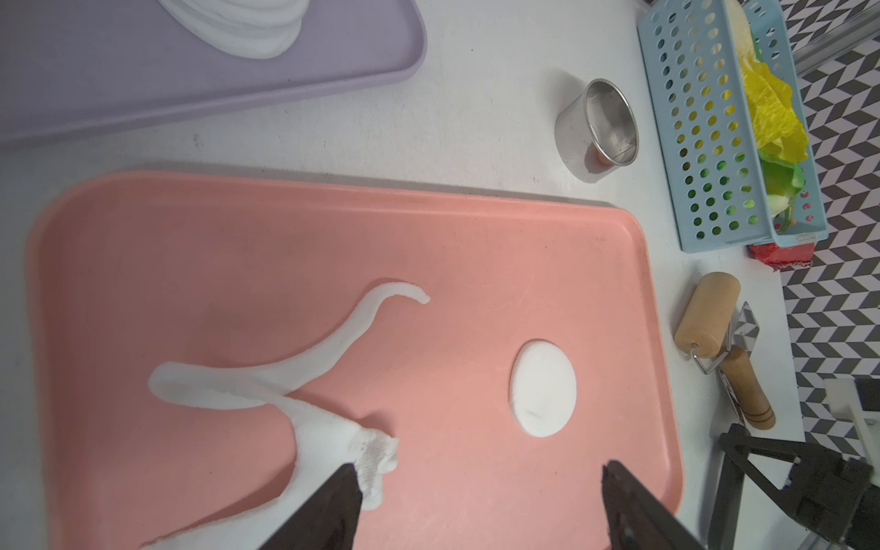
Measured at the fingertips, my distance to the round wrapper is 16 cm.
